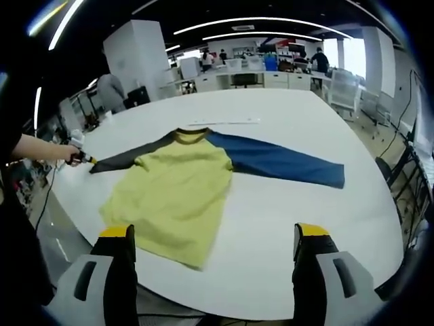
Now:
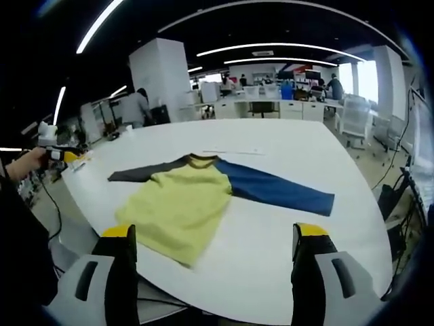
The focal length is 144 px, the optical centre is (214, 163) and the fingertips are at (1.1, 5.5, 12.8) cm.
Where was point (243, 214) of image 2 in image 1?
[251, 194]
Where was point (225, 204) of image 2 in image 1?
[226, 183]
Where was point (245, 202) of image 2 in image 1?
[249, 177]
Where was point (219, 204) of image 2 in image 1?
[219, 185]
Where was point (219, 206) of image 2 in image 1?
[219, 187]
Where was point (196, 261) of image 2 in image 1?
[204, 261]
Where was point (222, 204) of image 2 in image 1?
[222, 184]
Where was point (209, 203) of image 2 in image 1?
[206, 184]
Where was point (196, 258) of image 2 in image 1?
[204, 257]
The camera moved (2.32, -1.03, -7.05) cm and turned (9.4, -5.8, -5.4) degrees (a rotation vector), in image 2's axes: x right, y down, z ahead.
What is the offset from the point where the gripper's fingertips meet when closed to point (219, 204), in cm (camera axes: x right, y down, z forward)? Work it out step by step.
Same point in image 1: (219, 185)
Lens distortion: small
With the camera's turn undone = (219, 185) rotated by (-9.4, 5.8, 5.4) degrees = (231, 211)
Disparity in x = 231 - 219 = 12 px
Pixels from centre = 231 - 214 = 17 px
Depth = (focal length * move right - pixels from centre * move ahead) / disparity = (144 * 2.32 - 17 * (-7.05)) / 12 = (334.08 - (-119.85)) / 12 = 453.93 / 12 = 37.8 cm
Right of the camera ≈ 1.4 cm
Down from the camera ≈ 11.2 cm
From the fingertips = (right, down, depth) - fingertips = (1.4, 11.2, 37.8) - (1.1, 5.5, 12.8) = (0.3, 5.7, 25.0) cm
Between the fingers? no
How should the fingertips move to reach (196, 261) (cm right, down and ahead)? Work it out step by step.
Same point in image 1: (204, 261)
Lens distortion: too large to triangulate
Estimated depth ≈ 24.5 cm
Right of the camera ≈ -3.6 cm
Down from the camera ≈ 20.3 cm
From the fingertips = (right, down, depth) - fingertips = (-3.6, 20.3, 24.5) - (1.1, 5.5, 12.8) = (-4.7, 14.8, 11.7) cm
Between the fingers? no
